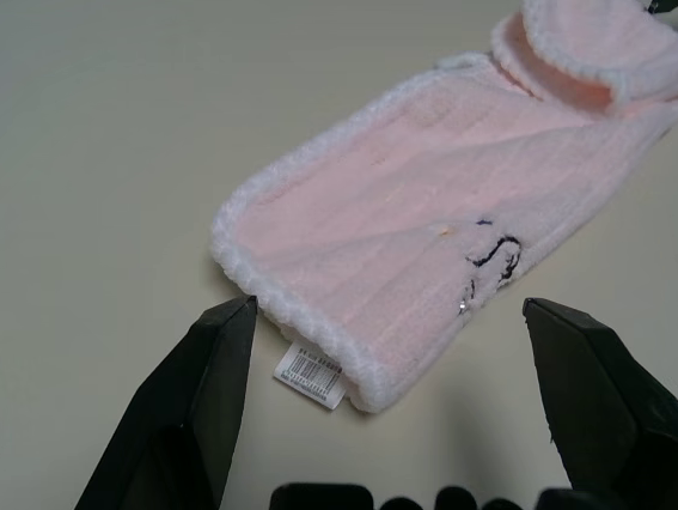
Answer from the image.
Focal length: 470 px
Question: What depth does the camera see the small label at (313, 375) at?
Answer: 157 millimetres.

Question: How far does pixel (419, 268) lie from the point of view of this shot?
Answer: 170 millimetres.

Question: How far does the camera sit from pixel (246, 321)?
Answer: 113 millimetres.

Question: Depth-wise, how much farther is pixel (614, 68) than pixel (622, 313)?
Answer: 67 millimetres.

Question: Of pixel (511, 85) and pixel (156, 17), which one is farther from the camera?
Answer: Pixel (156, 17).

